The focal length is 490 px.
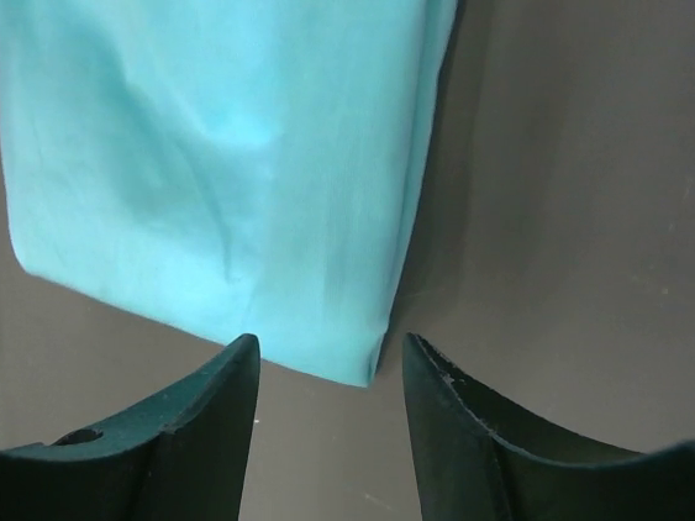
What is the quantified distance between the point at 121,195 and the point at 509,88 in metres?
0.17

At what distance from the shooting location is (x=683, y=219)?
6.28 inches

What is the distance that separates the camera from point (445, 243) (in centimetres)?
19.4

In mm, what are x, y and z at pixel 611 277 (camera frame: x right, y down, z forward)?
(95, 6, 173)

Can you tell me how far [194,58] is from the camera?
0.633 ft

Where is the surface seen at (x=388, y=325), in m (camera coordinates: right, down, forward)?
(0.017, 0.027, 0.202)

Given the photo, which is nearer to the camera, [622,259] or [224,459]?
[224,459]

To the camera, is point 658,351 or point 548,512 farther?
point 658,351

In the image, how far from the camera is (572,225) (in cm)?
17.3

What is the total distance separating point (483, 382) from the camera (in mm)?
204

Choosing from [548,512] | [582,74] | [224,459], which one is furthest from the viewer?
[582,74]

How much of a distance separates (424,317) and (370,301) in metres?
0.03

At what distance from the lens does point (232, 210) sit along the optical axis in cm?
20.1

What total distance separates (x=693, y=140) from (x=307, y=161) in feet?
0.41

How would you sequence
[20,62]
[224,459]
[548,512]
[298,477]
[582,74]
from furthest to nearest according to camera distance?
[298,477], [20,62], [582,74], [224,459], [548,512]

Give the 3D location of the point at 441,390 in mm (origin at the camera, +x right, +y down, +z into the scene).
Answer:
(19, 27, 98)

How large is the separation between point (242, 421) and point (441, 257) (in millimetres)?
109

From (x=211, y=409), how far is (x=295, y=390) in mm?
164

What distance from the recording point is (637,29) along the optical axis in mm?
151

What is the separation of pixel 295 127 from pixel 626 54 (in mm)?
111

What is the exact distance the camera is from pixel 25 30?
8.77 inches

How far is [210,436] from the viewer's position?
0.289 ft
